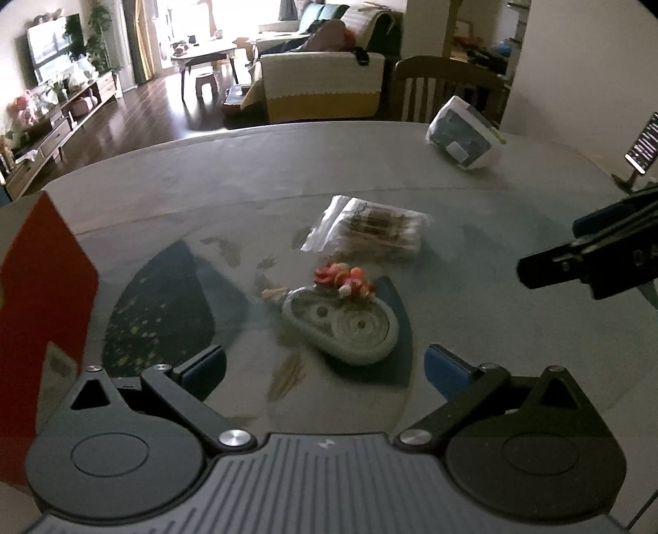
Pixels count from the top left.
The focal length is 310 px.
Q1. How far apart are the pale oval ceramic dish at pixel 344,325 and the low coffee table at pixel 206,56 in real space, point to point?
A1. Roughly 318.5 cm in a straight line.

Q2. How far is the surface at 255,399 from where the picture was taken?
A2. Somewhere near 18.4 cm.

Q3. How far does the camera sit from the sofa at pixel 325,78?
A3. The camera is 146.5 cm from the sofa at pixel 325,78.

